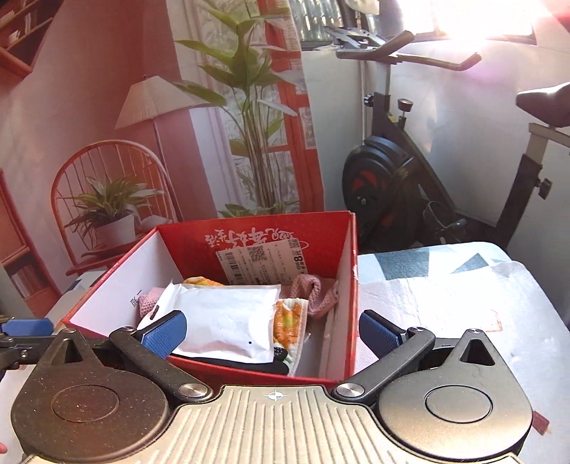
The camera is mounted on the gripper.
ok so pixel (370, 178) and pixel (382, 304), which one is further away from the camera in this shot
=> pixel (370, 178)
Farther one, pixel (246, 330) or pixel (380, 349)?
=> pixel (246, 330)
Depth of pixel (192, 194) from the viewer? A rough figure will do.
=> approximately 79 cm
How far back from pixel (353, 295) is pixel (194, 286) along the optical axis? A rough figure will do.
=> approximately 13 cm
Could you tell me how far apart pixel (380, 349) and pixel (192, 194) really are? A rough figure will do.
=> approximately 78 cm
